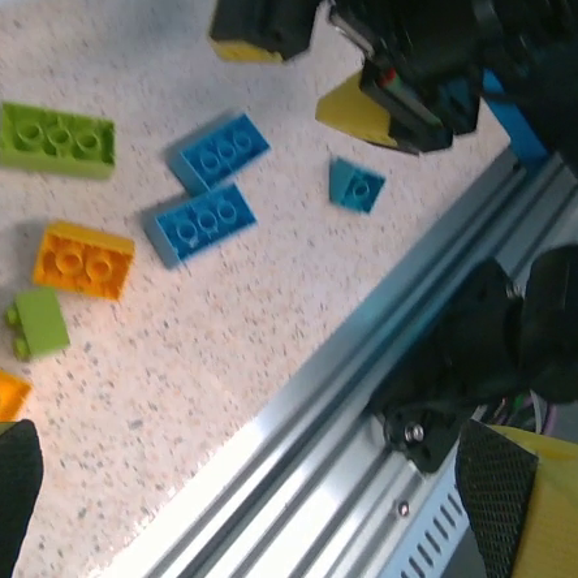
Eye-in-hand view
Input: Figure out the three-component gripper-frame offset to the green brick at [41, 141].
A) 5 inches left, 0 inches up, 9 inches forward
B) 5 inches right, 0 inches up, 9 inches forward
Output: A)
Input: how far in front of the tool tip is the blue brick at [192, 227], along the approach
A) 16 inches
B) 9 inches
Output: B)
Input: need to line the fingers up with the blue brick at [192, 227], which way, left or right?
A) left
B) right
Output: A)
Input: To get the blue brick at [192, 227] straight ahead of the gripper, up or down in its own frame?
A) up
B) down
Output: B)
